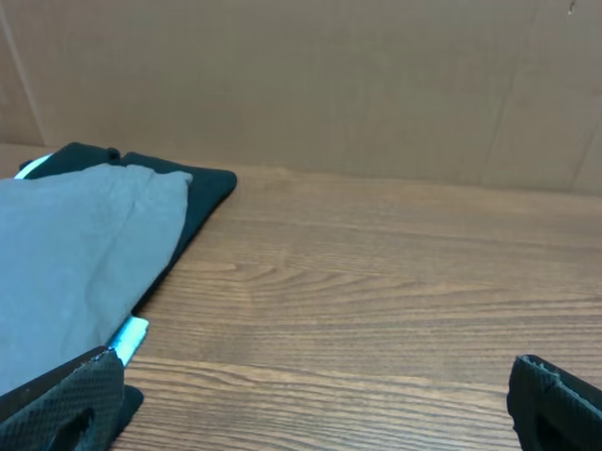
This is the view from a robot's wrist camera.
Which way should I jog the tool to line it up with the grey cloth @ (45, 249), left or right?
Answer: From the hand's current position, the grey cloth @ (45, 249) is to the left.
Quick one: lateral offset from the jaws to the black garment @ (212, 186)?
Answer: Seen from the wrist camera, the black garment @ (212, 186) is offset from the fingertips by 132 mm left.
How far should the end effector advance along its axis to be level with the black garment @ (212, 186)?
Answer: Measured along the approach axis, the fingertips are short of the black garment @ (212, 186) by 404 mm.
Report the distance the grey cloth @ (45, 249) lies ahead of the fingertips along the gripper's heading.
Answer: The remaining forward travel before the fingers are even with the grey cloth @ (45, 249) is 200 mm.
